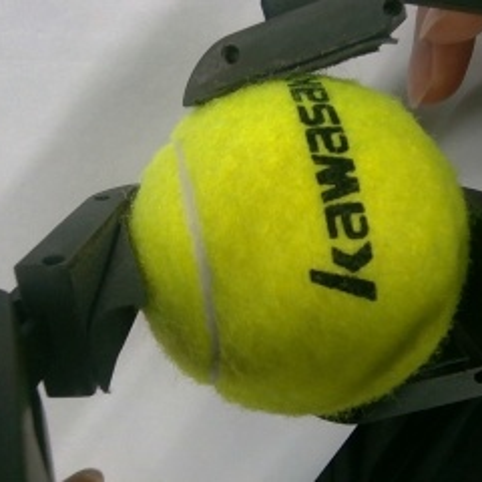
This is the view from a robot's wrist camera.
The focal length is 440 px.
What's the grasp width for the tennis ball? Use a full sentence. For the tennis ball, the width is 0.061 m.
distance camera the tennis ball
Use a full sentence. The estimated depth of the tennis ball from the camera is 0.070 m.
